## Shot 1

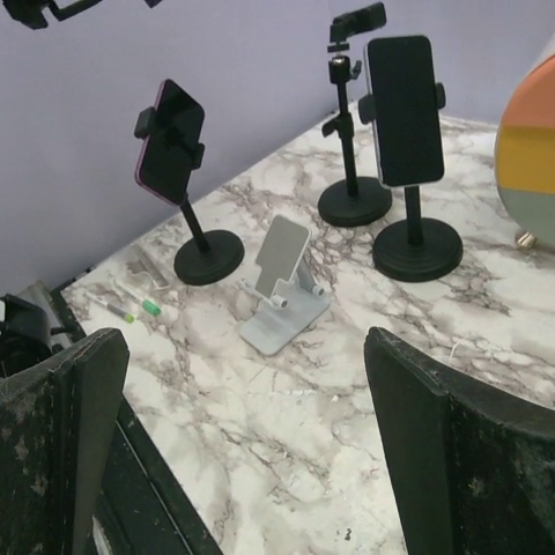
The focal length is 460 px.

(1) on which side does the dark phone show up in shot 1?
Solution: right
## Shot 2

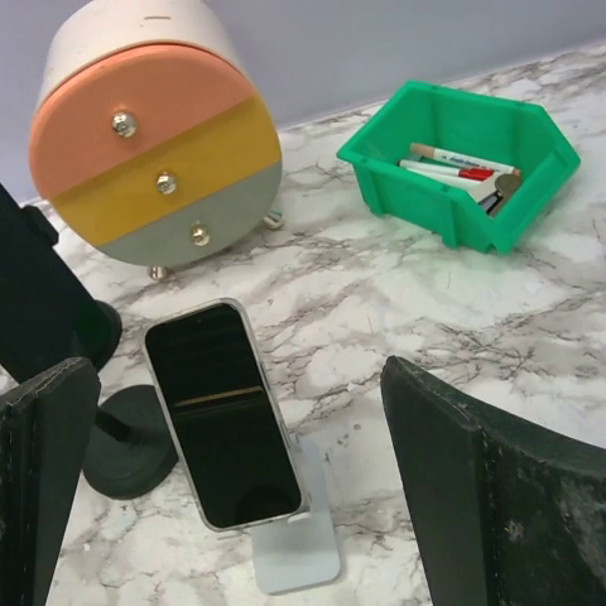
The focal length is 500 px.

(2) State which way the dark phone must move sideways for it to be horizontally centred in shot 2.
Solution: right
